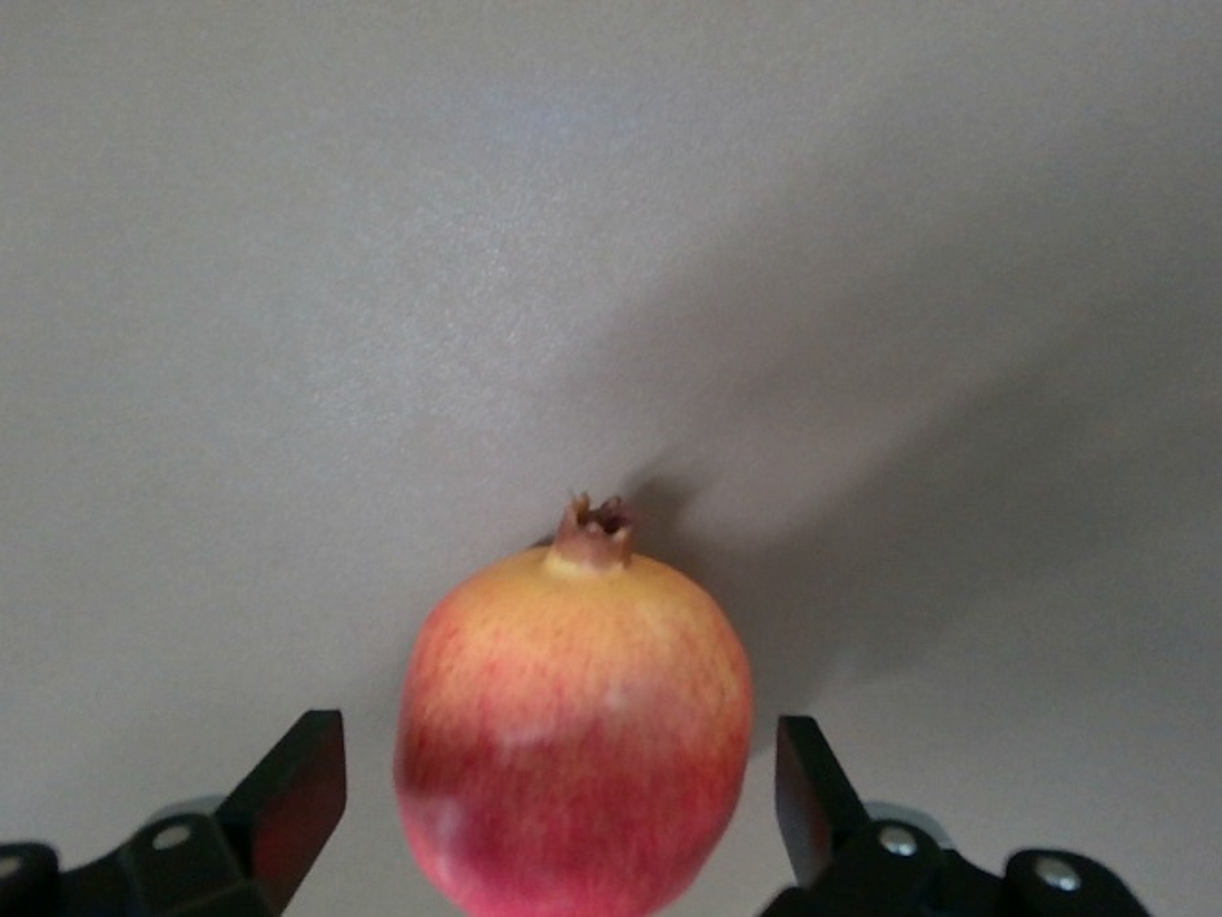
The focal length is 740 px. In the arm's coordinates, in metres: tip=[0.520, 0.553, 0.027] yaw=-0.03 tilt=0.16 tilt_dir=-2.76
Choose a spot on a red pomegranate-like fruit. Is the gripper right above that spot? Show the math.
Red pomegranate-like fruit: at (573, 746)
Going straight down, the gripper lands at: (567, 730)
Gap right in the picture ≈ 0.008 m
Gap up in the picture ≈ 0.018 m, ignoring height (the point only appears below the landing spot because of the viewpoint)
Picture right, in the arm's axes = (cos(yaw), sin(yaw)) = (cos(-0.03), sin(-0.03)) = (1.000, -0.030)
Picture up, in the arm's axes = (-sin(yaw), cos(yaw)) = (0.030, 1.000)
Move = gap right · picture right + gap up · picture up = 0.008 · (1.000, -0.030) + 0.018 · (0.030, 1.000) = (0.009, 0.018) m
New position = tip + move = (0.520, 0.553) + (0.009, 0.018) = (0.529, 0.571) m
Distance to move = √(0.009² + 0.018²) = 0.02012 m
Lined up (within 0.02 m)? 0.02012 ≥ 0.02, so no
